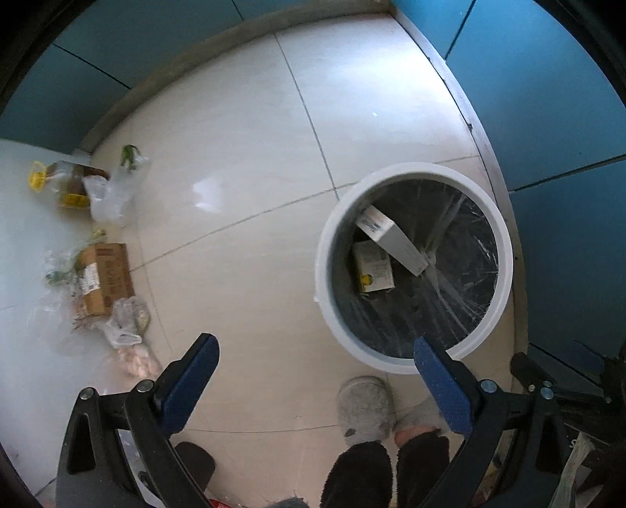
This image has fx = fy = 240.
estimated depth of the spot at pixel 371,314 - 14.2 in
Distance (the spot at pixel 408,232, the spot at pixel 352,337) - 8.0 in
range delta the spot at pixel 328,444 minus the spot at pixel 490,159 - 5.8 in
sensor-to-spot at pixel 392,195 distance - 11.0 in
